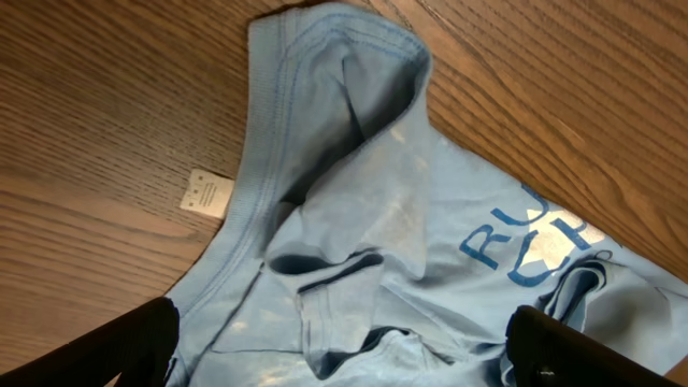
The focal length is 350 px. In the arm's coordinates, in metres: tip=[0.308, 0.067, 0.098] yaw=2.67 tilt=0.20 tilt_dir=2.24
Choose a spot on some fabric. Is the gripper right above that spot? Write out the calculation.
Fabric: pixel (385, 247)
Going straight down, the gripper lands at: (308, 156)
Offset right in the image ≈ 0.041 m
Offset up in the image ≈ -0.054 m
Image right, in the arm's axes = (cos(yaw), sin(yaw)) = (cos(2.67), sin(2.67)) = (-0.891, 0.454)
Image up, in the arm's axes = (-sin(yaw), cos(yaw)) = (-0.454, -0.891)
Move = offset right × image right + offset up × image up = 0.041 × (-0.891, 0.454) + (-0.054) × (-0.454, -0.891) = (-0.012, 0.067) m
New position = tip + move = (0.308, 0.067) + (-0.012, 0.067) = (0.296, 0.134) m
Length of the move = √((-0.012)² + 0.067²) = 0.068 m
Lined up (within 0.02 m)? 0.068 ≥ 0.02, so no
